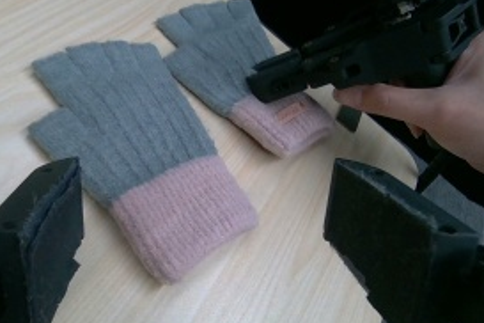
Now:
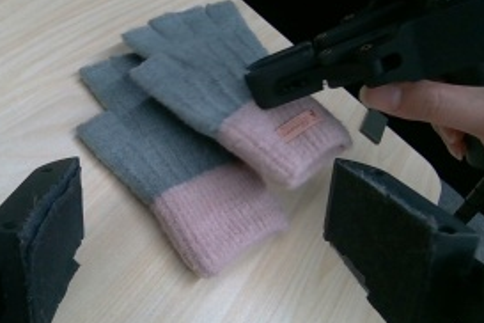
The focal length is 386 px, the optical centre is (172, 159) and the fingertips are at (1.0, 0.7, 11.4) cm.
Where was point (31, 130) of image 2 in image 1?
out of view
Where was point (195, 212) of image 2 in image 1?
[157, 214]
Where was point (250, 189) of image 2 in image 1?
[217, 186]
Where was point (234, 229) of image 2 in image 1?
[199, 231]
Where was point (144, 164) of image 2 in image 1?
[102, 164]
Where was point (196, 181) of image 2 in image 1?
[158, 181]
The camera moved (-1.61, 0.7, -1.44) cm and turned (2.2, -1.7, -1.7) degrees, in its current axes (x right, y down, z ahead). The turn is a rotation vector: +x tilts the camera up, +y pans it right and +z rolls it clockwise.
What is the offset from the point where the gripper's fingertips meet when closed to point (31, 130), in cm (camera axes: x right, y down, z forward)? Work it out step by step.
In image 1: out of view, so can't triangulate
Depth ≈ 22.4 cm
Right of the camera = (x - centre x) * depth / focal length = (31 - 172) * 22.4 / 386 = -8.2 cm
Down from the camera = (y - centre y) * depth / focal length = (130 - 159) * 22.4 / 386 = -1.7 cm
From the fingertips = (right, down, depth) - fingertips = (-8.2, -1.7, 22.4) - (1.0, 0.7, 11.4) = (-9.2, -2.4, 11.0) cm
Between the fingers? no
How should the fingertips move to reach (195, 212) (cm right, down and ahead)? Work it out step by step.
In image 1: (157, 214)
Lens distortion: small
Corrected for the turn = (157, 214) rotated by (-2.2, 1.7, 1.7) degrees = (167, 229)
Parallax in x = 167 - 195 = -28 px
Pixels from centre = 167 - 172 = -5 px
Depth = (focal length * move right - pixels from centre * move ahead) / parallax = (386 * (-1.61) - (-5) * (-1.44)) / (-28) = (-621.46 - 7.2) / (-28) = -628.66 / (-28) = 22.5 cm
Right of the camera = (x - centre x) * depth / focal length = (195 - 172) * 22.5 / 386 = 1.3 cm
Down from the camera = (y - centre y) * depth / focal length = (212 - 159) * 22.5 / 386 = 3.1 cm
From the fingertips = (right, down, depth) - fingertips = (1.3, 3.1, 22.5) - (1.0, 0.7, 11.4) = (0.3, 2.4, 11.1) cm
Between the fingers? no
